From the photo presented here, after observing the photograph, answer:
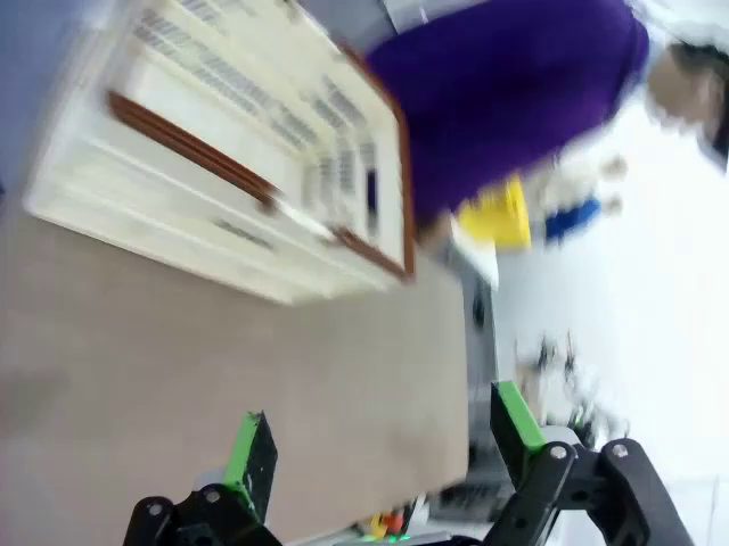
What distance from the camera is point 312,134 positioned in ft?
1.954

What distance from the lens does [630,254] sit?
3.703 m

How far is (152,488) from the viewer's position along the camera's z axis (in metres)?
0.358

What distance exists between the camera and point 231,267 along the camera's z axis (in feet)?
1.448

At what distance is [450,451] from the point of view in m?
1.060

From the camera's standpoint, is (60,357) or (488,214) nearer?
(60,357)

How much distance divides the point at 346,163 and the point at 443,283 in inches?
24.91

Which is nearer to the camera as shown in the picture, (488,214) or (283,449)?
(283,449)

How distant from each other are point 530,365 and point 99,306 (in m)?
2.637

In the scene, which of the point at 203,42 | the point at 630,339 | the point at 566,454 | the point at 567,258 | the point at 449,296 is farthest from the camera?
the point at 567,258

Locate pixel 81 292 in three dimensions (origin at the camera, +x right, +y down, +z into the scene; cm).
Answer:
(-28.1, -0.2, 32.9)

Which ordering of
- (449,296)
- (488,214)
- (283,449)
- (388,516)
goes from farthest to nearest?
(488,214) > (449,296) > (388,516) > (283,449)

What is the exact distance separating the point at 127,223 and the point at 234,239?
102 millimetres

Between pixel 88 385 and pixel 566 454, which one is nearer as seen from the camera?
pixel 566 454

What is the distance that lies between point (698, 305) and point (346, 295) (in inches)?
161.36

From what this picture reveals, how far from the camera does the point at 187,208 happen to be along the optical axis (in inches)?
11.81

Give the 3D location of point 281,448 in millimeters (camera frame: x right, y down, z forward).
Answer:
(-126, 214, 535)

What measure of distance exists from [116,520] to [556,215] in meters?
3.453

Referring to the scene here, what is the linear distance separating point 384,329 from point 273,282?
0.366 m

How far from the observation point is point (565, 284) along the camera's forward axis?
405.7 centimetres

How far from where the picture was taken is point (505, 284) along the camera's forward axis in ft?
14.569

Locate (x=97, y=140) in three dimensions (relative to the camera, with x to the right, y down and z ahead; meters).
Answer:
(-0.170, -0.096, 0.203)

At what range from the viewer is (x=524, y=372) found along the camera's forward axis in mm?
2606
